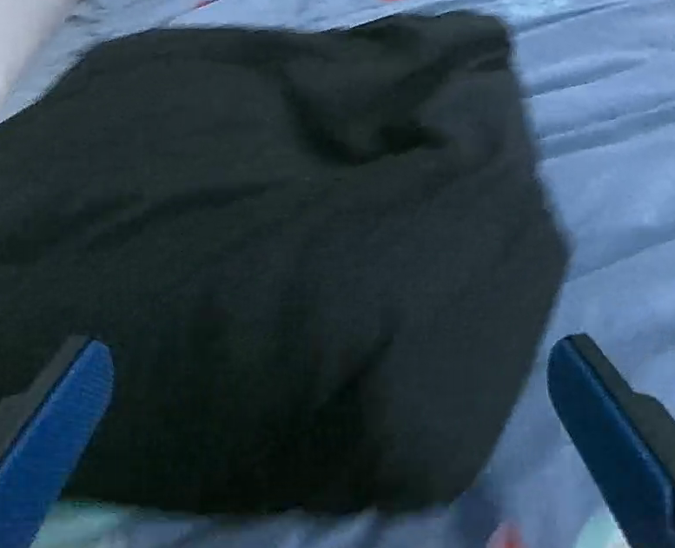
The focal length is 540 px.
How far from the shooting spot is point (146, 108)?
0.903 ft

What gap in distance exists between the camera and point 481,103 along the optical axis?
0.853 feet

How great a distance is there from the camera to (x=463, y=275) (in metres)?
0.230

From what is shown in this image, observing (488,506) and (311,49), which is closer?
(488,506)

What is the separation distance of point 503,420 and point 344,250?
0.344 ft

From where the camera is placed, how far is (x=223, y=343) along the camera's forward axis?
21.9 cm

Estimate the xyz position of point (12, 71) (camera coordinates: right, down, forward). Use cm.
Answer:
(-92.5, -53.4, 122.2)

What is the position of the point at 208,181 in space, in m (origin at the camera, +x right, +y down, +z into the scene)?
(-0.061, -0.043, 0.245)

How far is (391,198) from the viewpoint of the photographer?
23.7 centimetres

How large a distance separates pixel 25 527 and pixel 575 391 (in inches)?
4.09

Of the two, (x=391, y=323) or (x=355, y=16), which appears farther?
(x=355, y=16)

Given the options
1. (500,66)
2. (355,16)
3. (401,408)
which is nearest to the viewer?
(401,408)

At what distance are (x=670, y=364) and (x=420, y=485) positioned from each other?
0.154 meters

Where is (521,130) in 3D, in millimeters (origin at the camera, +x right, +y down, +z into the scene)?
(98, -73, 262)

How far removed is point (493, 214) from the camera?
241mm

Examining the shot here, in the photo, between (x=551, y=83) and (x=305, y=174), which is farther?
(x=551, y=83)

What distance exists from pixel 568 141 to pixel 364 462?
29.1 cm

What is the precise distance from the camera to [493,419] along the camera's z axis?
223 mm

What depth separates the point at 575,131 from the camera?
377 mm

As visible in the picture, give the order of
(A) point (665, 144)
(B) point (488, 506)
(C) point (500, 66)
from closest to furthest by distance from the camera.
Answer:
(B) point (488, 506) < (C) point (500, 66) < (A) point (665, 144)

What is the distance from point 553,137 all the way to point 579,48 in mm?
134

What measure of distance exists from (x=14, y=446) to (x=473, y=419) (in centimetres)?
18.7

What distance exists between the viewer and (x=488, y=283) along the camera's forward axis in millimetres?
234
